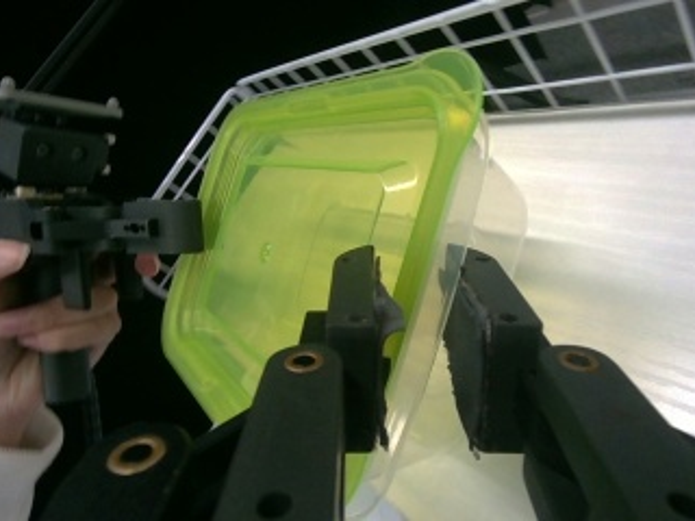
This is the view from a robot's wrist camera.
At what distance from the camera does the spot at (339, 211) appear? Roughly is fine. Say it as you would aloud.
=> Seventeen centimetres
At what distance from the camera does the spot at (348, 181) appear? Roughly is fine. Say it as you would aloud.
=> Seventeen centimetres
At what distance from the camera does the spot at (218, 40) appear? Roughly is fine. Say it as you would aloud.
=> One hundred twelve centimetres
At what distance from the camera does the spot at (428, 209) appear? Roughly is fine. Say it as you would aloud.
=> Nine centimetres
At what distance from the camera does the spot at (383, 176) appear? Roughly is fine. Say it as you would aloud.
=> Sixteen centimetres
